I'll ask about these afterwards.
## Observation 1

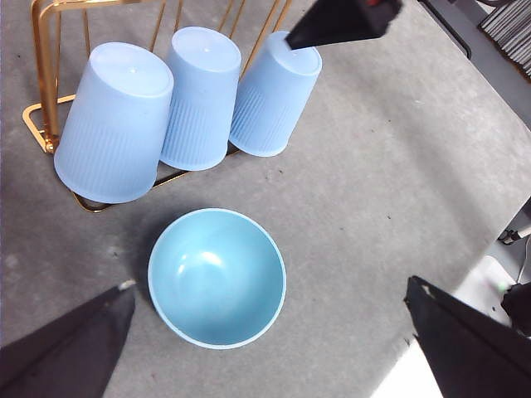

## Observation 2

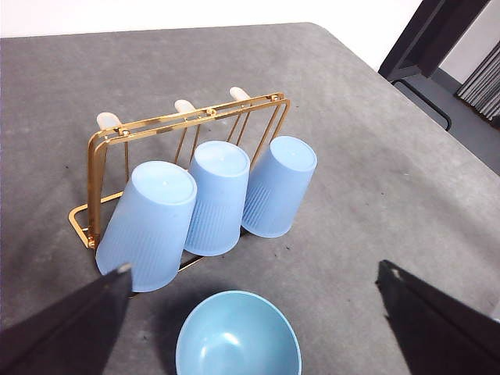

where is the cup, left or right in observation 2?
left
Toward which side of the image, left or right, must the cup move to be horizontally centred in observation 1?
right
